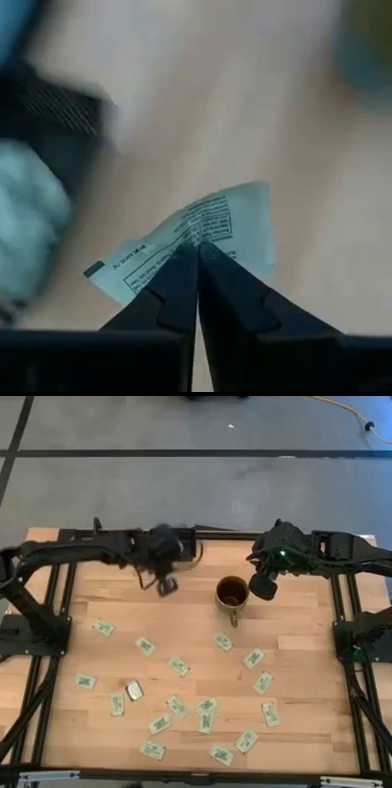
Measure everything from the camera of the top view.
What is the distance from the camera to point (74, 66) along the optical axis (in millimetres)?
265

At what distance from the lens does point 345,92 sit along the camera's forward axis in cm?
25.5

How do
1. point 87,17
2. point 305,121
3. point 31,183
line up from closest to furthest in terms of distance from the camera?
point 31,183 → point 305,121 → point 87,17

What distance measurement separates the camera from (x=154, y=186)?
0.246 meters

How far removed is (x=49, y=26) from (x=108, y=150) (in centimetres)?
11.8

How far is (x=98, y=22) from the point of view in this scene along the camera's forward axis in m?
0.271

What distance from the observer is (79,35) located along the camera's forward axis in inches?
10.60

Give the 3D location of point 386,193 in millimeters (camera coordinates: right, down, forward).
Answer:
(121, -2, 242)

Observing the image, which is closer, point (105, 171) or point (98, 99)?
point (98, 99)

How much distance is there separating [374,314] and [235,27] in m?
0.216

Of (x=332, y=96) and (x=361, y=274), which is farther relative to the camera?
(x=332, y=96)

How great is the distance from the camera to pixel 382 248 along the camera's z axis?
0.236m

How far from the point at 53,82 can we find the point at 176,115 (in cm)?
8.7

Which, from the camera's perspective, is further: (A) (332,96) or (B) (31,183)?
(A) (332,96)

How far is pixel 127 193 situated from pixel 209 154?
64 millimetres

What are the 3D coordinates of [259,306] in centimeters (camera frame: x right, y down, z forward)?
(1.2, 2.1, 6.8)

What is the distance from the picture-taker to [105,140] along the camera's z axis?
0.247 meters

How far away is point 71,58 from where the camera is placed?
10.47 inches

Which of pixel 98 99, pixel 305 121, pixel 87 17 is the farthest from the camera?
pixel 87 17

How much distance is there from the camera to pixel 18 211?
0.728ft

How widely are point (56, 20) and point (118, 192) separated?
0.153 meters

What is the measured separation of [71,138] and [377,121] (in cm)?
21.2

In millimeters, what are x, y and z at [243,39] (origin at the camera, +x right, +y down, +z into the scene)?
(34, -114, 264)
